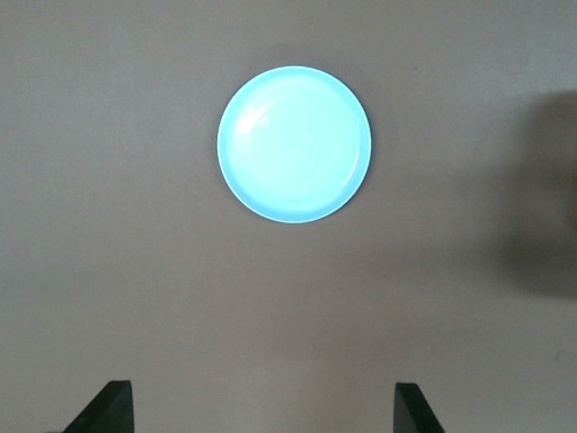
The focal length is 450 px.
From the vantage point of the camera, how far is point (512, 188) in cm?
54.8

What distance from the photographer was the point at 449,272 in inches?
22.49

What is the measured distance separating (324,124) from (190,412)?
1.470ft

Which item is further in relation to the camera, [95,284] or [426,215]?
[95,284]

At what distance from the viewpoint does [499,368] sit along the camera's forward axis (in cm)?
59.0

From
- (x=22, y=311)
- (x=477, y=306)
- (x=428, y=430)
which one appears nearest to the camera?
(x=428, y=430)

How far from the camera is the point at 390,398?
23.92 inches

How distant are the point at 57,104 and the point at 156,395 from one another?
418 mm

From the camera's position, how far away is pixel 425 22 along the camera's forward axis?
1.715 ft

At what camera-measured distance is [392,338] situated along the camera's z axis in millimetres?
592

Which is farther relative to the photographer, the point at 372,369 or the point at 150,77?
the point at 372,369

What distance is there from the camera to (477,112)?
21.10 inches

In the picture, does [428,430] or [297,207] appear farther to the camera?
[297,207]

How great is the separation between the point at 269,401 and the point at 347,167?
34.6 centimetres

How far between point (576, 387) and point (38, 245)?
76.0 cm

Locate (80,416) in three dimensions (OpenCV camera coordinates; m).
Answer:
(-0.059, 0.057, 0.123)

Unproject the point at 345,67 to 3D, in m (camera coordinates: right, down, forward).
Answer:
(0.068, -0.178, 0.537)

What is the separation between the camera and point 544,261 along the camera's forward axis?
561mm

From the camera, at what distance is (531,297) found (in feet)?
1.870

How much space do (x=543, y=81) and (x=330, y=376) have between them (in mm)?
459

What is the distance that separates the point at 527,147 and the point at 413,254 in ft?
0.616

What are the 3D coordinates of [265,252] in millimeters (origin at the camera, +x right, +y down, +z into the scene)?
(-31, 48, 583)

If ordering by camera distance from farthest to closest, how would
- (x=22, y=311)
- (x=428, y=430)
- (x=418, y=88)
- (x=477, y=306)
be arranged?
1. (x=22, y=311)
2. (x=477, y=306)
3. (x=418, y=88)
4. (x=428, y=430)
